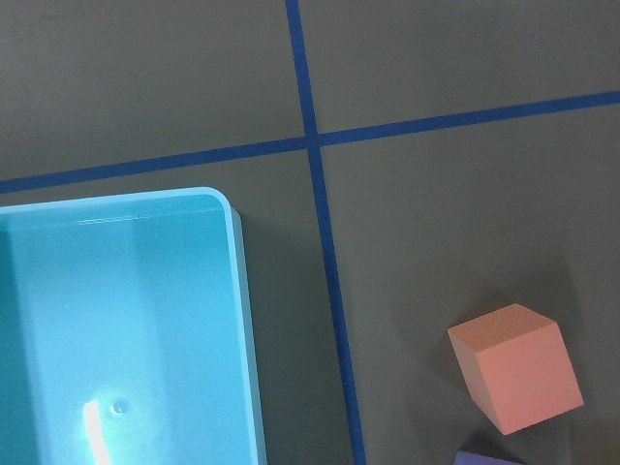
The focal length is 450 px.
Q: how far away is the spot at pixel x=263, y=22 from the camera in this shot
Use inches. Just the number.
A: 13.5
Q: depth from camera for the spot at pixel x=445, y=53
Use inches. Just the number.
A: 13.8
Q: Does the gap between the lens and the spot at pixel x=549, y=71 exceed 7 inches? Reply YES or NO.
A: YES
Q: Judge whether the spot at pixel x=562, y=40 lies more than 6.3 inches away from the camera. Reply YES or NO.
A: YES
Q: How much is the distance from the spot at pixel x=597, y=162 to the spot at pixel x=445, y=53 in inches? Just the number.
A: 5.9
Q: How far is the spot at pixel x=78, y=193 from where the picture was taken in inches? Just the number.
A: 13.6
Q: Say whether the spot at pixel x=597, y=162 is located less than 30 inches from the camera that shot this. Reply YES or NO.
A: YES
